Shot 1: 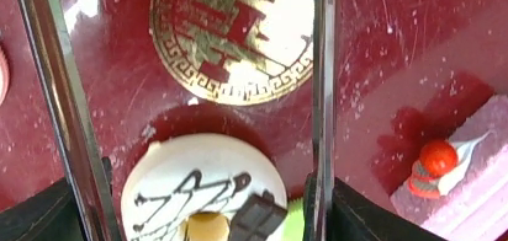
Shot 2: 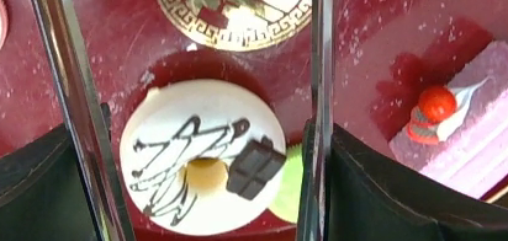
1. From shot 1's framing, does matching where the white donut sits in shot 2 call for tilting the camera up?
No.
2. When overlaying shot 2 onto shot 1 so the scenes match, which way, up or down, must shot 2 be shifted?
Down.
